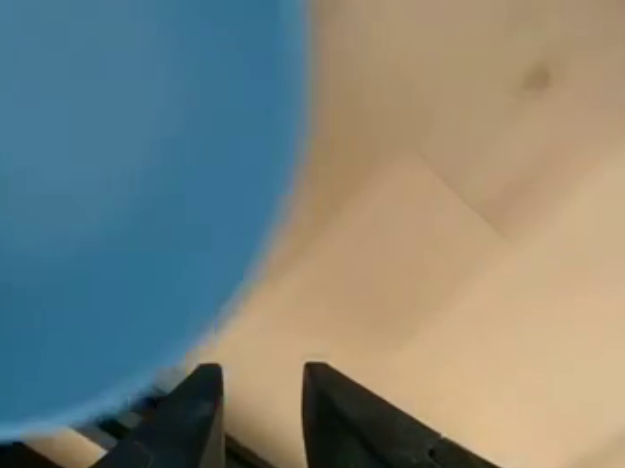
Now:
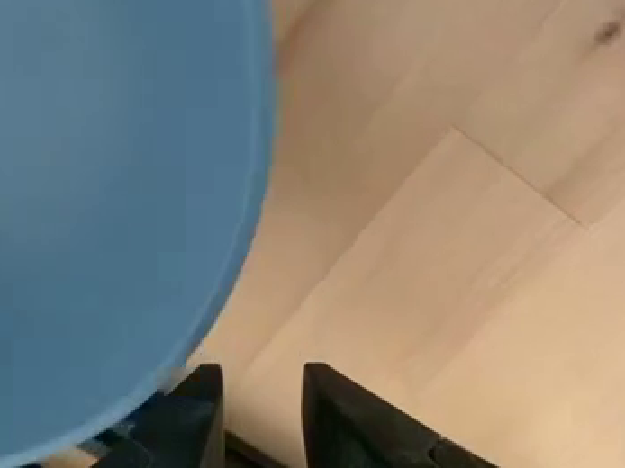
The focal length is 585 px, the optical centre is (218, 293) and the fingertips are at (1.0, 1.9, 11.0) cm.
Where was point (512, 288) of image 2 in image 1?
[448, 294]
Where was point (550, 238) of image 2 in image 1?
[482, 251]
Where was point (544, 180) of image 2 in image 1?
[478, 198]
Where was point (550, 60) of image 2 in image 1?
[496, 99]
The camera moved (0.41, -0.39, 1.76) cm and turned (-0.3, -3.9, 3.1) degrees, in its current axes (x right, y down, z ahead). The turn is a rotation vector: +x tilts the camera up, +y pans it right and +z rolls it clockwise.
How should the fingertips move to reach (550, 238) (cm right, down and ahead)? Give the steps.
In image 1: (482, 251)
Lens distortion: small
Corrected for the turn = (482, 251) rotated by (0.3, 3.9, -3.1) degrees = (529, 231)
Parallax in x = 529 − 550 = -21 px
Pixels from centre = 529 − 218 = 311 px
Depth = (focal length × move right − pixels from centre × move ahead) ÷ parallax = (585 × 0.41 − 311 × 1.76) ÷ (-21) = (239.85 − 547.36) ÷ (-21) = -307.51 ÷ (-21) = 14.6 cm
Right of the camera = (x − centre x) × depth ÷ focal length = (550 − 218) × 14.6 ÷ 585 = 8.3 cm
Down from the camera = (y − centre y) × depth ÷ focal length = (238 − 293) × 14.6 ÷ 585 = -1.4 cm
From the fingertips = (right, down, depth) − fingertips = (8.3, -1.4, 14.6) − (1.0, 1.9, 11.0) = (7.3, -3.3, 3.6) cm
Is that point where the fingertips would close? no
